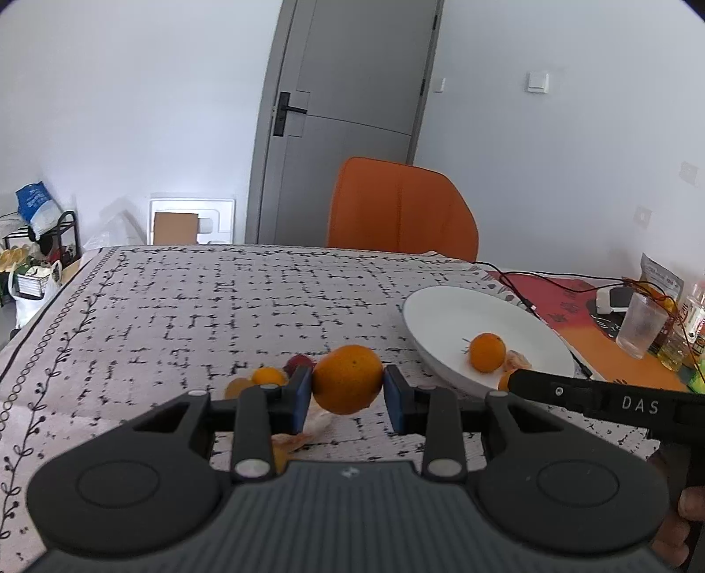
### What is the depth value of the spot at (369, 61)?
approx. 1.40 m

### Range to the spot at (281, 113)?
approx. 1.42 m

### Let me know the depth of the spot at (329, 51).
approx. 1.32 m

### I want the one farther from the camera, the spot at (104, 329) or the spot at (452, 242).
the spot at (452, 242)

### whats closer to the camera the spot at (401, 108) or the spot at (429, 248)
the spot at (429, 248)

